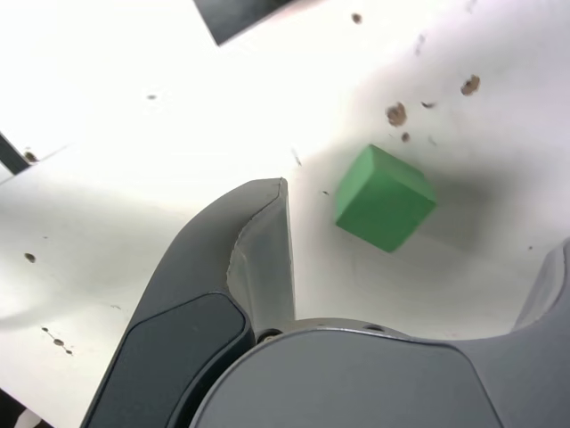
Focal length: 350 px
Query: I'm curious how wide the green cube is. No need to be exact.
Result: approx. 2 in
Query: Give me the range from the camera to the green cube. No need to be exact.
Result: approx. 7 in
